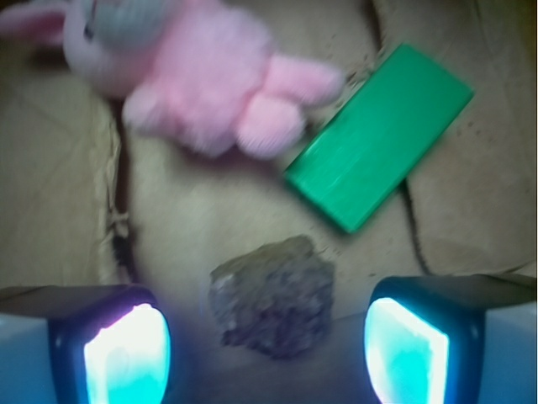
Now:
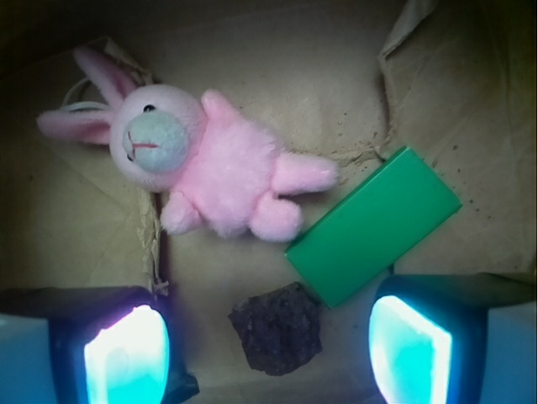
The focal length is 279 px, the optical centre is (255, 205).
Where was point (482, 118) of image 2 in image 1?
[464, 45]
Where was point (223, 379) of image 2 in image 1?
[202, 363]
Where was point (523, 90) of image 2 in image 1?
[494, 23]
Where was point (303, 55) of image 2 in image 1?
out of view
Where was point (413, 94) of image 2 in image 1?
[399, 16]
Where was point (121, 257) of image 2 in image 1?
[62, 196]
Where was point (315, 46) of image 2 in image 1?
out of view
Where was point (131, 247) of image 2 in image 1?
[77, 183]
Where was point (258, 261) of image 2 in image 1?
[246, 196]
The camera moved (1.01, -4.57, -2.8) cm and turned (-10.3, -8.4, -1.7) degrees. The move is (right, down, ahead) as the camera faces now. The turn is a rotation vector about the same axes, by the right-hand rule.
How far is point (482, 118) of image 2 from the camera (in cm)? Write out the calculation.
Same point in image 1: (464, 45)
Lens distortion: too large to triangulate
Estimated depth ≈ 10.8 cm
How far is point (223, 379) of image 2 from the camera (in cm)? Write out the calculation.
Same point in image 1: (202, 363)
Lens distortion: small
Corrected for the turn = (202, 363) rotated by (10.3, 8.4, 1.7) degrees = (243, 299)
Shift in y = 299 - 379 = -80 px
Pixels from centre = 299 - 205 = 94 px
Depth = (focal length * move down - pixels from centre * move ahead) / shift = (279 * (-4.57) - 94 * (-2.8)) / (-80) = (-1275.03 - (-263.2)) / (-80) = -1011.83 / (-80) = 12.6 cm
